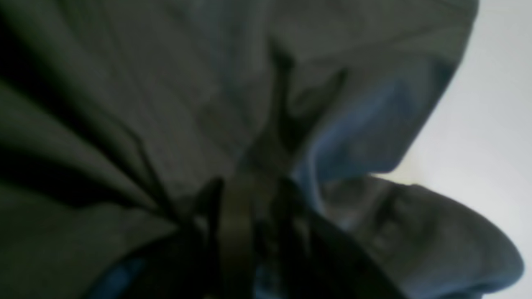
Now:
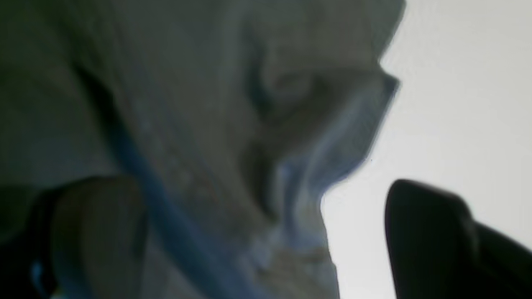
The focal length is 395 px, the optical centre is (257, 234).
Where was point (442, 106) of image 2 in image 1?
out of view
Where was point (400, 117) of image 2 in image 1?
out of view
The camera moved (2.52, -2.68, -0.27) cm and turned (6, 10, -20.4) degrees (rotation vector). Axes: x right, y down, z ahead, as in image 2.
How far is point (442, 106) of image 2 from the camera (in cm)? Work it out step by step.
Same point in image 1: out of view, so can't triangulate
Depth: about 24.8 cm
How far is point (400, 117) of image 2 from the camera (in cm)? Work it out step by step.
Same point in image 1: out of view, so can't triangulate
Depth: about 22.4 cm
